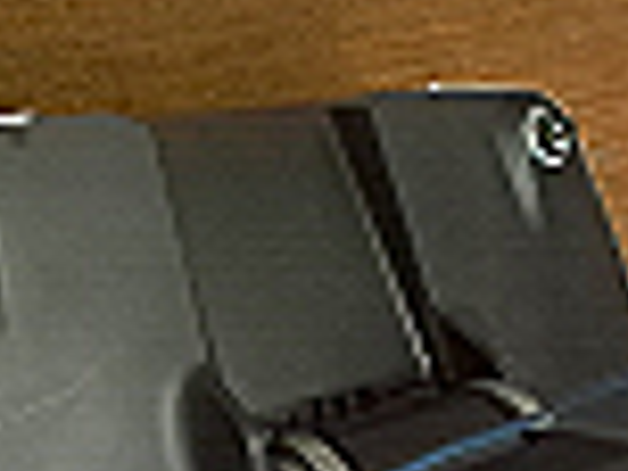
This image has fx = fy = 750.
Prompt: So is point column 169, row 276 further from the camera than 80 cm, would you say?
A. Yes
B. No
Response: B. No

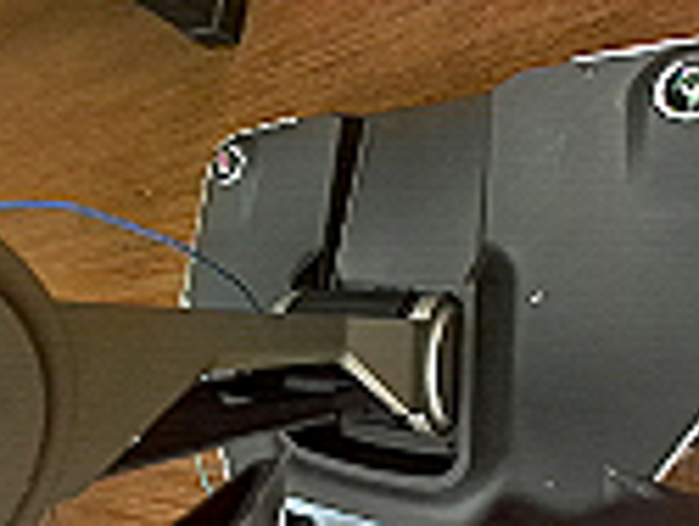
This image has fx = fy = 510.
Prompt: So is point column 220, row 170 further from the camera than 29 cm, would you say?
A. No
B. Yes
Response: B. Yes

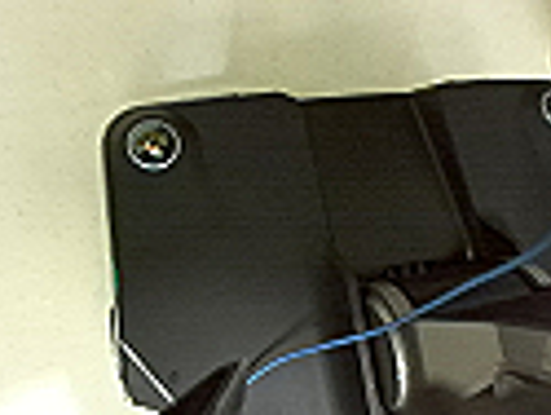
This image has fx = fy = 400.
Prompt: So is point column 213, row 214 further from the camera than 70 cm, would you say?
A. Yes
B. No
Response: B. No

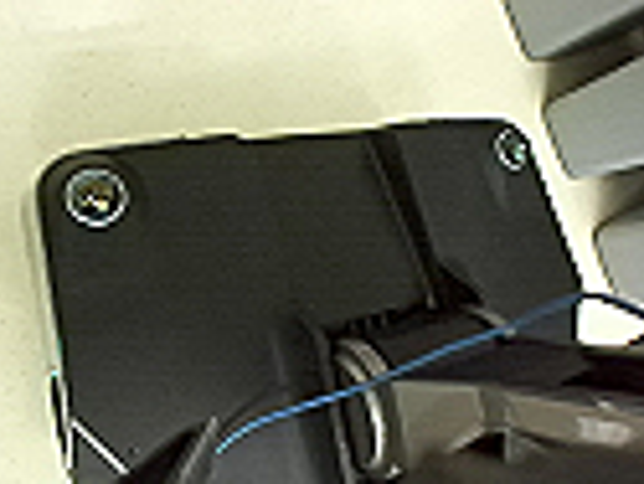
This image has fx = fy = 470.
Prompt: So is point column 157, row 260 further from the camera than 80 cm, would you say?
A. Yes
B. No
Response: B. No

